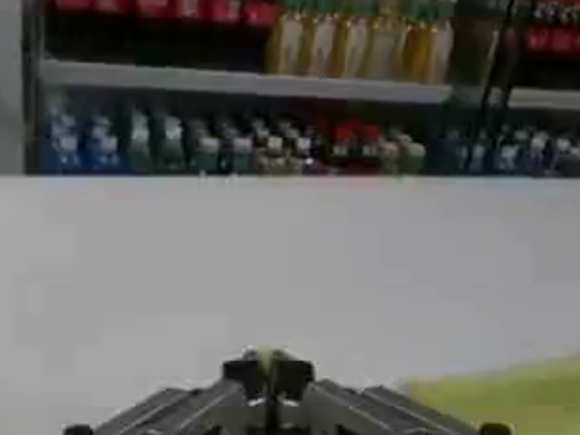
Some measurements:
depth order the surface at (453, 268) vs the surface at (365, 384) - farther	surface at (453, 268)
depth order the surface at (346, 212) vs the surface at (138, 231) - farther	surface at (346, 212)
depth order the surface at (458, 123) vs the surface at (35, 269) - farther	surface at (458, 123)
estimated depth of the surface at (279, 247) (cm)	44
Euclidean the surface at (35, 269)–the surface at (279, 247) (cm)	17
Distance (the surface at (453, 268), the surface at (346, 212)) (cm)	10
